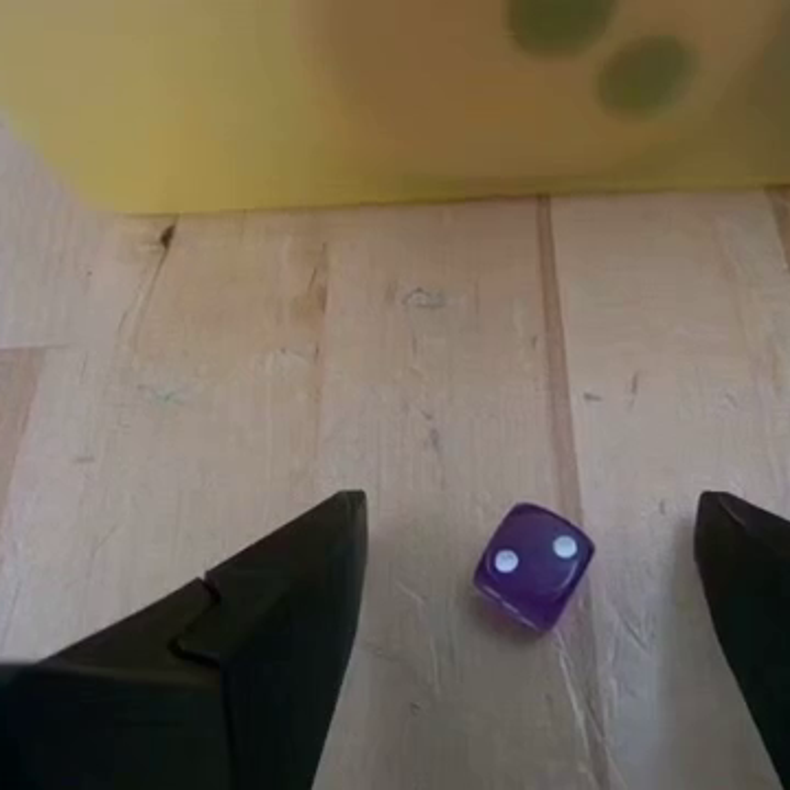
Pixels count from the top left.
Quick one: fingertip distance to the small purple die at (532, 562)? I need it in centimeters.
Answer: Approx. 1.2 centimetres.
